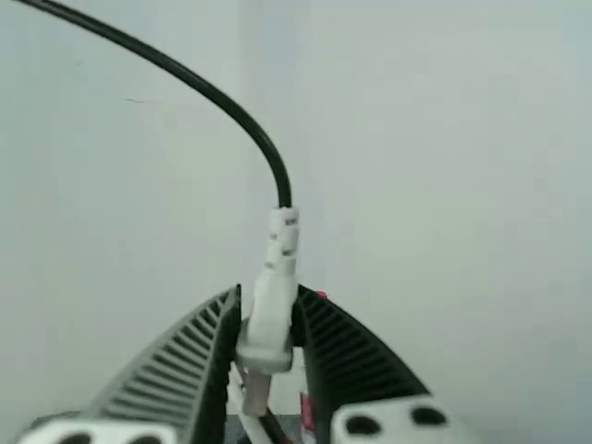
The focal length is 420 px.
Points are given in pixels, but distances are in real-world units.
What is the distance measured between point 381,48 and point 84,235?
547 millimetres

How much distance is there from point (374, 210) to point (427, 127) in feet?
0.47

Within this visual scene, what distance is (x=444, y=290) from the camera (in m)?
0.66

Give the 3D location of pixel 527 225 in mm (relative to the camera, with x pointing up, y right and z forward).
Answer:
(-4, 350, 629)

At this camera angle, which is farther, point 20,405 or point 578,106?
point 20,405

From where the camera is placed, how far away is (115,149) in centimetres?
65.6

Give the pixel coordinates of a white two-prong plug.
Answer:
[271, 310]

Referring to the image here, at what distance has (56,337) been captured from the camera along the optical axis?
2.360 ft

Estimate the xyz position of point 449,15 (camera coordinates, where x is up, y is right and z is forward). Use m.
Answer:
(0.289, 0.216, 0.584)

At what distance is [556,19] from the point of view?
0.57 m

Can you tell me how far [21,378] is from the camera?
2.320 feet

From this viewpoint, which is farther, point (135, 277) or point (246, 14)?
point (135, 277)

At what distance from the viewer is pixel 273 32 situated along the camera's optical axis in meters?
0.61

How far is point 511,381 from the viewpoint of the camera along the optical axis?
0.67m

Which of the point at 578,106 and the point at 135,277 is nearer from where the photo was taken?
the point at 578,106

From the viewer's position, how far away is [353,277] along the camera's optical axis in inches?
26.32

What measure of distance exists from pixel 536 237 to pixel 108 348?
0.71 metres

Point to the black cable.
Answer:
[213,92]

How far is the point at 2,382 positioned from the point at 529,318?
33.20 inches
